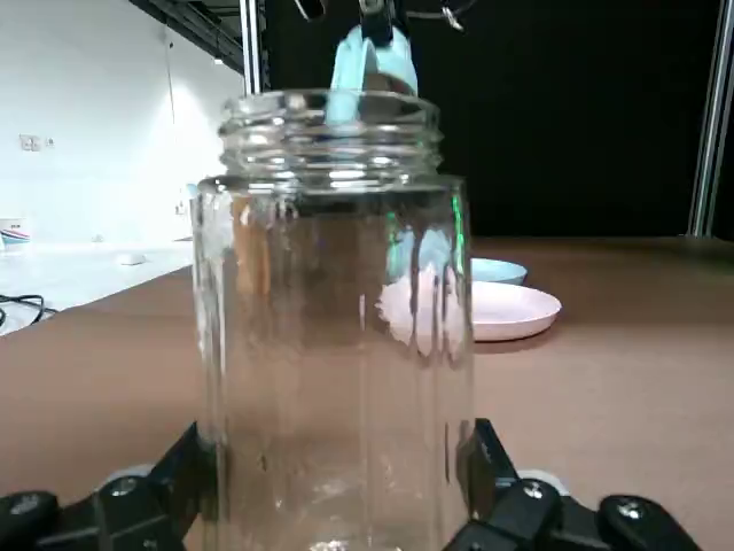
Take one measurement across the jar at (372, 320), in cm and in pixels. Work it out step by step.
Actual span ~ 7.0 cm
Edges: (199, 324), (470, 319)
Span in pixels = sqrt((470 - 199)**2 + (324 - 319)**2) = 271 px
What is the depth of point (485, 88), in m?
1.123
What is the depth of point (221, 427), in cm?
11.2
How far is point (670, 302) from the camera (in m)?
0.535
